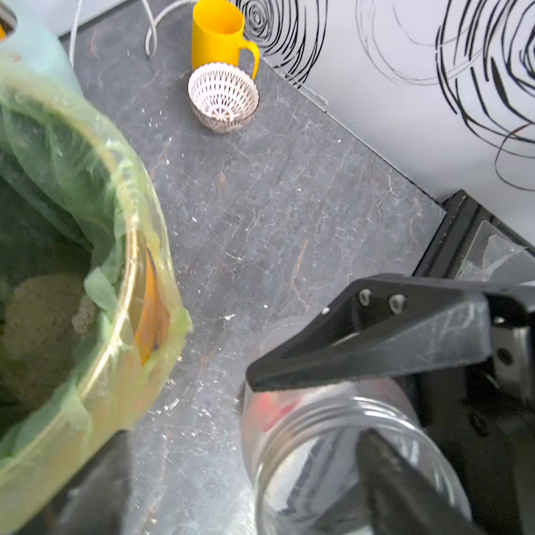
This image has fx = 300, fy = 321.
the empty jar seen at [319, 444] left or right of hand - right
